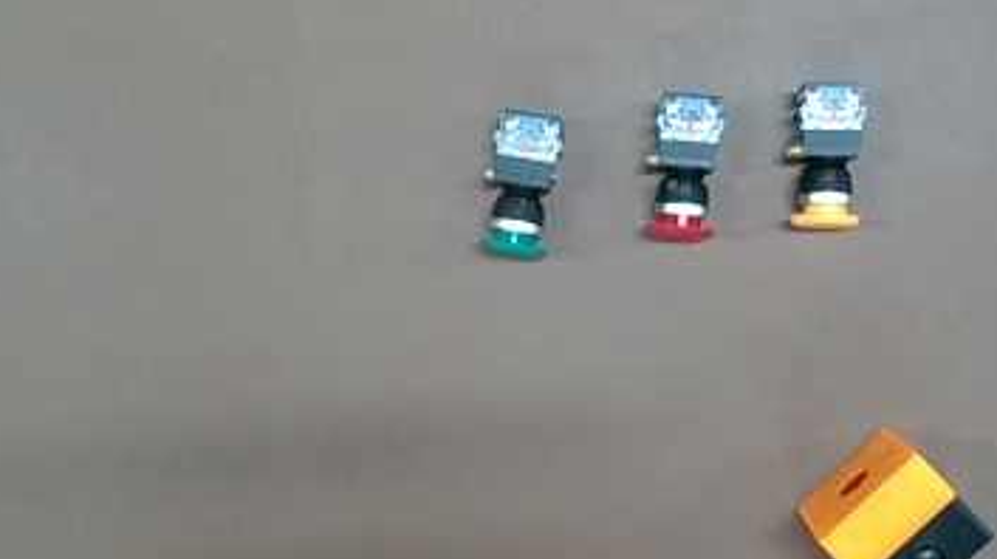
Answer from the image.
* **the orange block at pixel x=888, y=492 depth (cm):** 58.3
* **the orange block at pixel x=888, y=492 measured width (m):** 0.072
